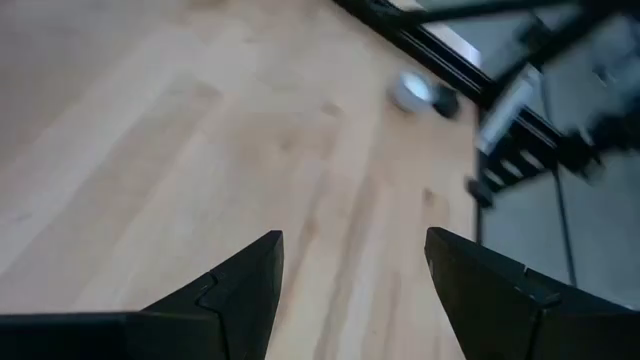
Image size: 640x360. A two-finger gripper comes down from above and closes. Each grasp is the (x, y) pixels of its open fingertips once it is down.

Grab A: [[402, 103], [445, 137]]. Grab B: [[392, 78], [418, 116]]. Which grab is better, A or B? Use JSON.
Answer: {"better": "B", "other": "finger_hits_object"}

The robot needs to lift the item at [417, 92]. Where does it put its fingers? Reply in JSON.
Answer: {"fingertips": [[390, 77], [424, 114]]}

